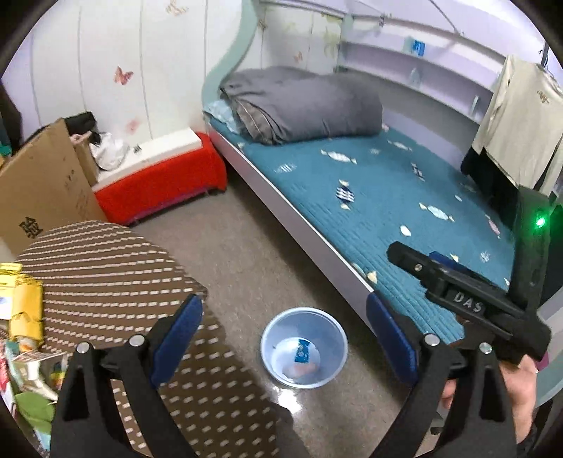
depth to point (226, 105): 43.7 inches
depth of point (314, 59): 50.7 inches
point (207, 222) range from camera: 47.2 inches
